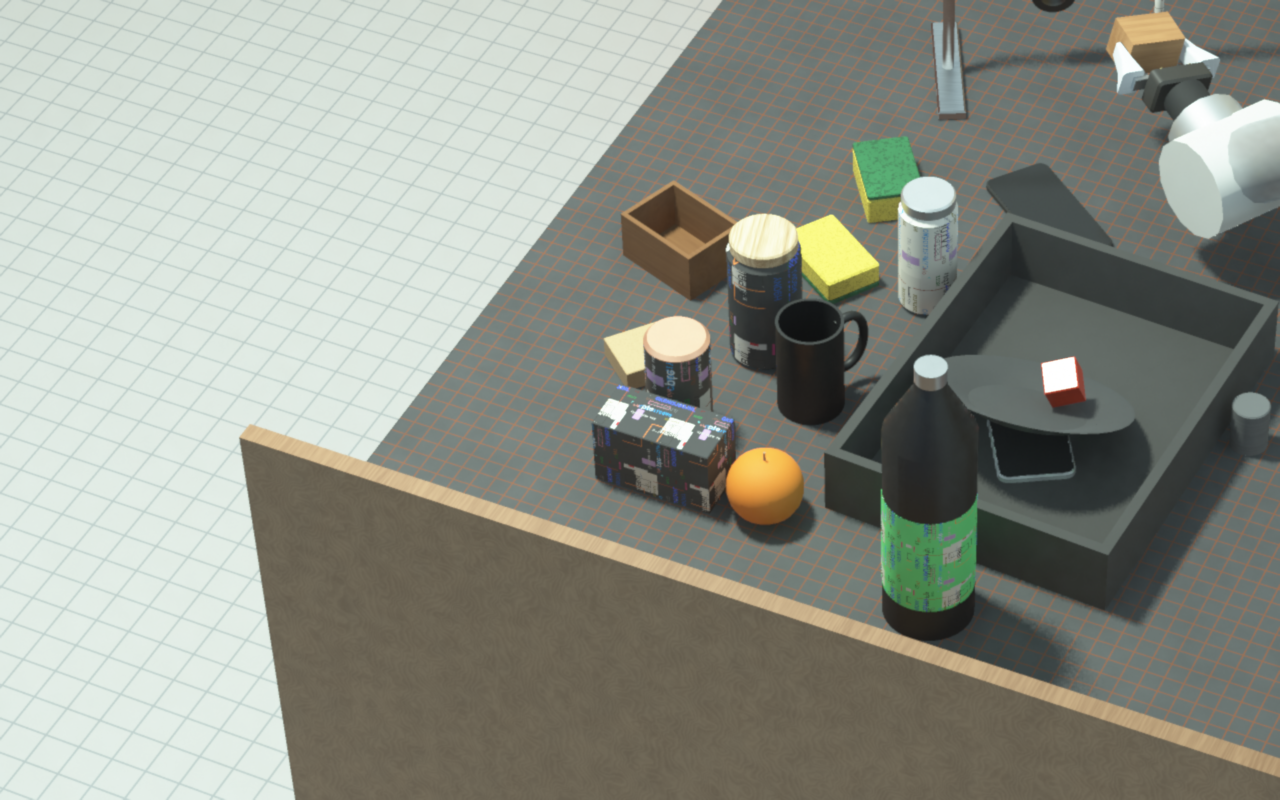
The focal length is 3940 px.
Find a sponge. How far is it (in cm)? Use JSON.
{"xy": [883, 175], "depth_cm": 415.2}
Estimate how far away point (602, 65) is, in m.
5.761
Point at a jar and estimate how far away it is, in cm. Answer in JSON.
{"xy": [927, 243], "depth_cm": 397.1}
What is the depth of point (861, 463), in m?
3.782
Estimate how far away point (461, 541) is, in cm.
362.2
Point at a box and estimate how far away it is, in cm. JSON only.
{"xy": [663, 448], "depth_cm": 381.4}
